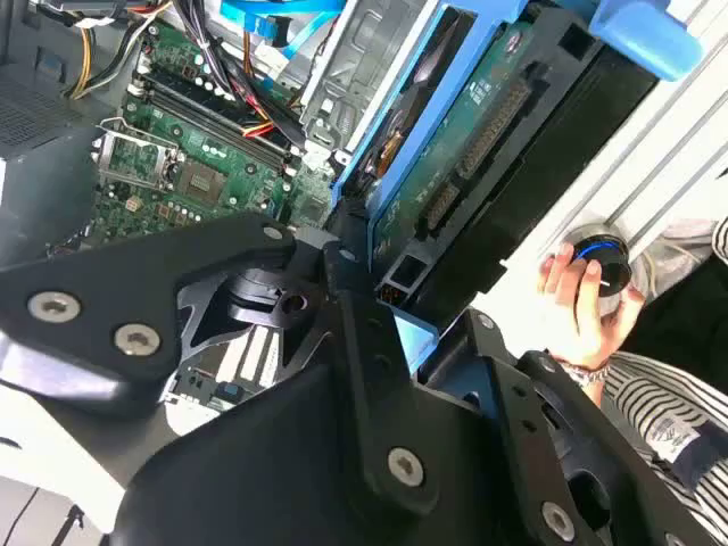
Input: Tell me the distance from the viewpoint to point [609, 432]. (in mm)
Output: 99 millimeters.
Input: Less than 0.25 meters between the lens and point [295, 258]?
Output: yes
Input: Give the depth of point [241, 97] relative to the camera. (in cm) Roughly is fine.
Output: It's roughly 36 centimeters from the lens.
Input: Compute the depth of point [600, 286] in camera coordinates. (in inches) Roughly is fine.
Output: Estimated at 18 inches.
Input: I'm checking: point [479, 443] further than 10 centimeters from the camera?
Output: no
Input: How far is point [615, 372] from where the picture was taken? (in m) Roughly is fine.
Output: Estimated at 0.75 meters.
